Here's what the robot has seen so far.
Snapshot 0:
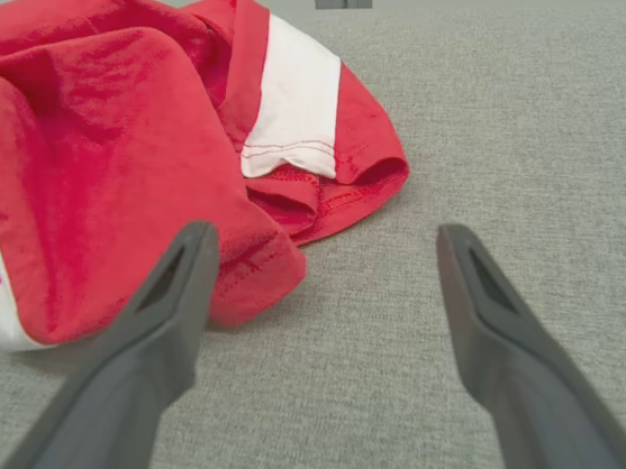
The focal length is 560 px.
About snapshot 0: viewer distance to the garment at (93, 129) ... 22.4 cm
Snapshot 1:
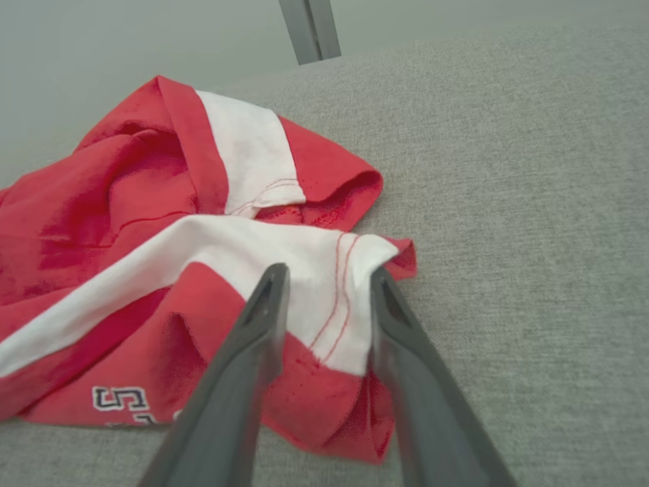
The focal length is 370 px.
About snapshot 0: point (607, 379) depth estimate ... 16.6 cm
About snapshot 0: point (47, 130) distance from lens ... 22.5 cm
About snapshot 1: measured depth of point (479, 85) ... 21.3 cm
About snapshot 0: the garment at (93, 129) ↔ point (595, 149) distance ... 21.1 cm
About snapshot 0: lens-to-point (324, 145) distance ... 23.2 cm
